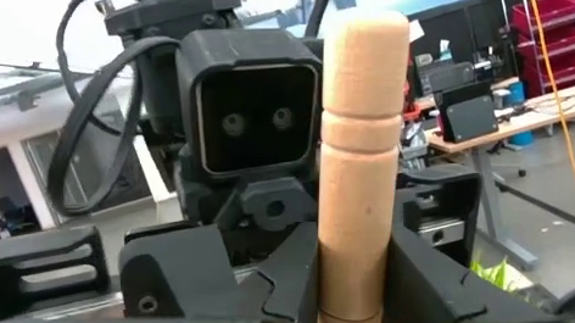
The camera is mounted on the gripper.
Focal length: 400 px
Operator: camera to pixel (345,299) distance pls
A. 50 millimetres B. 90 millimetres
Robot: B
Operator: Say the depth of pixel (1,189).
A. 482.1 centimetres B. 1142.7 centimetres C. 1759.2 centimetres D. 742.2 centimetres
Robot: A
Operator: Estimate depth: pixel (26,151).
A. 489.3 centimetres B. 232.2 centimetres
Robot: A
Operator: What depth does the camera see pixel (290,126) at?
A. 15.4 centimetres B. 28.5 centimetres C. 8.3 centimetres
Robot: A
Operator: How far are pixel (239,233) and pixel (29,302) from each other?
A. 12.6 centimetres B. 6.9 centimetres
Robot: B
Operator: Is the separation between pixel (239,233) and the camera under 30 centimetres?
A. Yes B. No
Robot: A
